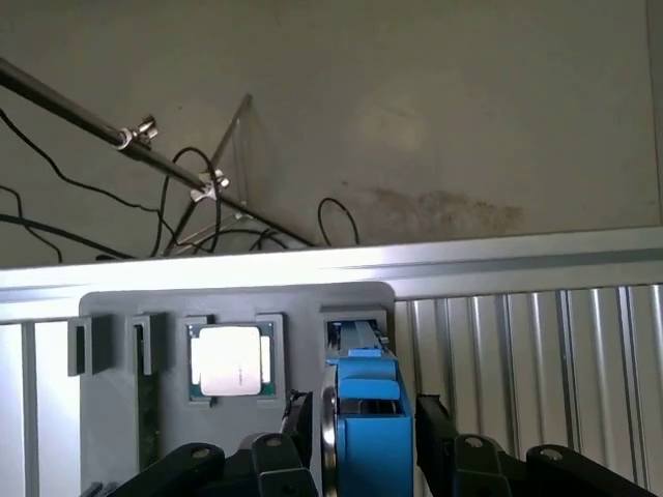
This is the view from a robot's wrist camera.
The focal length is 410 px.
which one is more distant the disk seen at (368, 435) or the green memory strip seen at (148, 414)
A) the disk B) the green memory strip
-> B
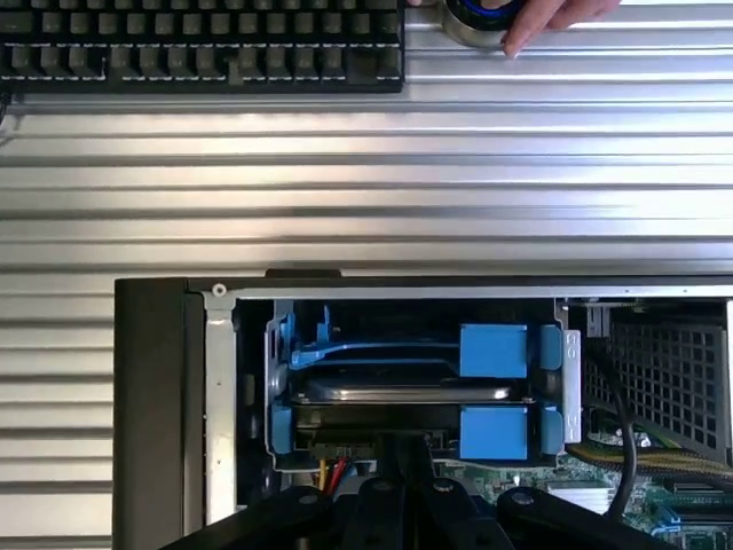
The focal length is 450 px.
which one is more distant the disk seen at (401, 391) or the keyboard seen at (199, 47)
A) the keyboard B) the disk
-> A
